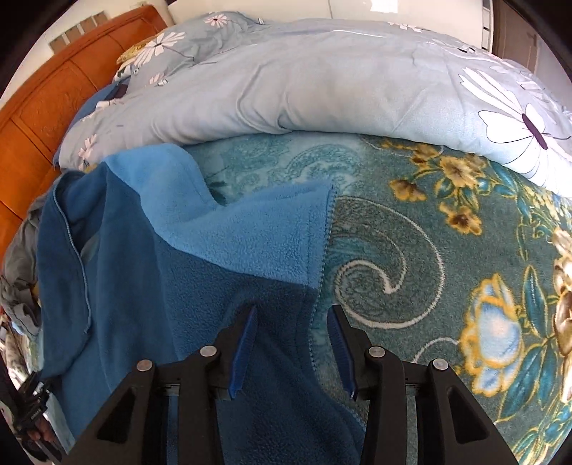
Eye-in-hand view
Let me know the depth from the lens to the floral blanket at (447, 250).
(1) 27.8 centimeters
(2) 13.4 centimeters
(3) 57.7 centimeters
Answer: (2)
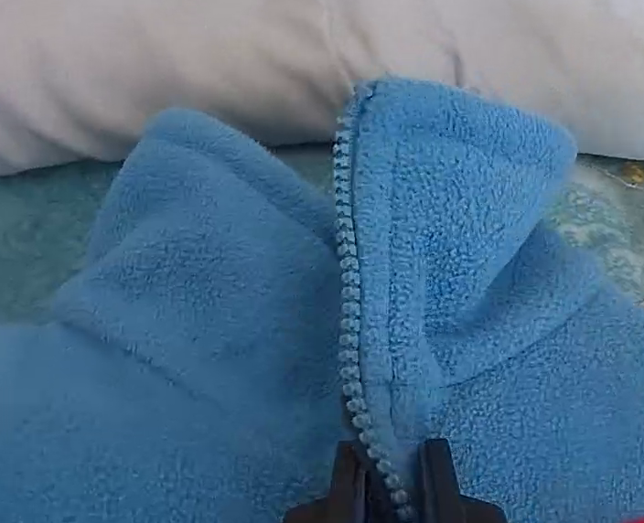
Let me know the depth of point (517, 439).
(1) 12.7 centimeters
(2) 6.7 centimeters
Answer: (1)
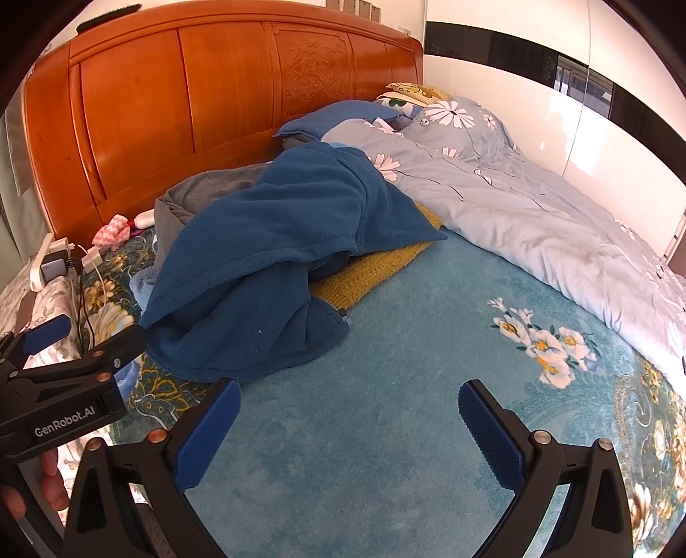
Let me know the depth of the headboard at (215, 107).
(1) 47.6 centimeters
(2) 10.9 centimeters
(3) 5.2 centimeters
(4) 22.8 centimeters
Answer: (1)
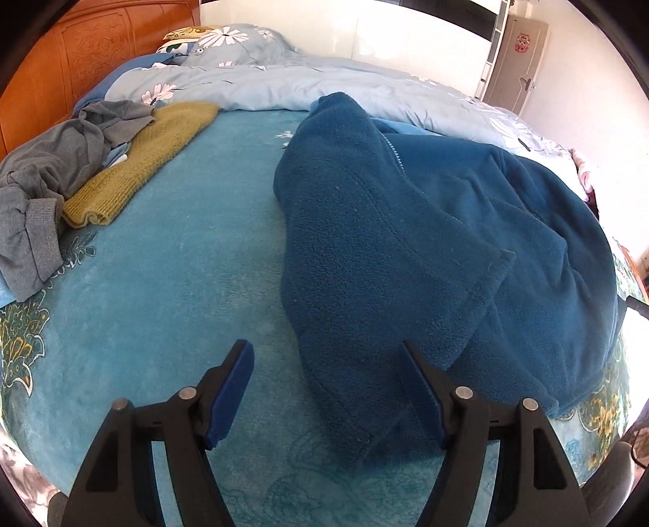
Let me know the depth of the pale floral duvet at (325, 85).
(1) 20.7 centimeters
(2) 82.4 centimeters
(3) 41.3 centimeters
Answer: (3)
